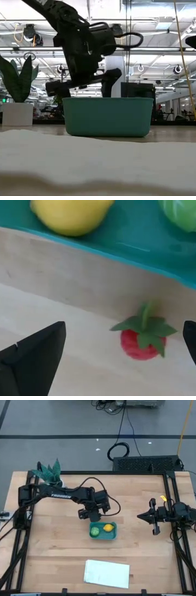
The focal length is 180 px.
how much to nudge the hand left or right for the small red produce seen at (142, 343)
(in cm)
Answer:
1.0 centimeters right
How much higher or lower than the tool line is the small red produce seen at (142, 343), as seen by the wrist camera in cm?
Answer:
0.7 centimeters down
